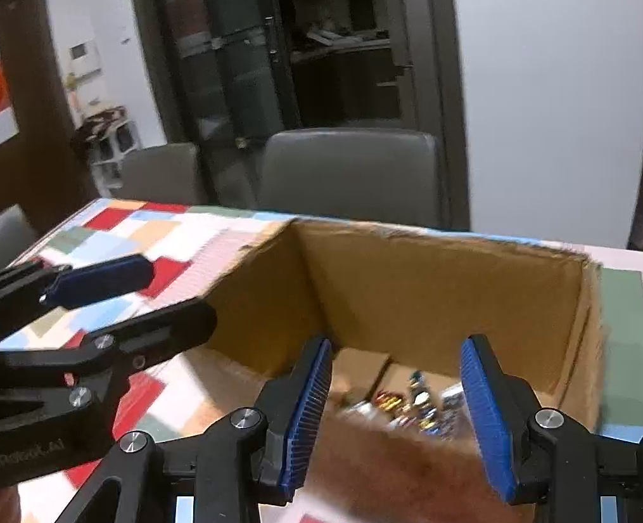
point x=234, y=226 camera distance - 68.0 cm
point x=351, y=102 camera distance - 336.6 cm
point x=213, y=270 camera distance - 58.1 cm
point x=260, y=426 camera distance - 8.3 cm
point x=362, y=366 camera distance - 35.4 cm
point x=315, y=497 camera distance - 27.0 cm
